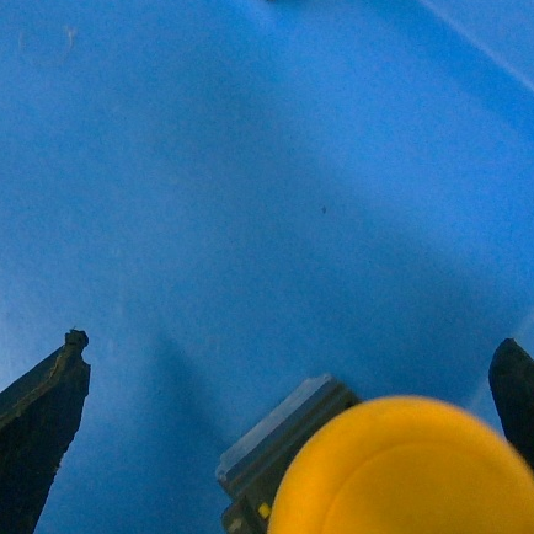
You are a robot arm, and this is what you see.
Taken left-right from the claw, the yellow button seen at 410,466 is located 0.6 inches to the right.
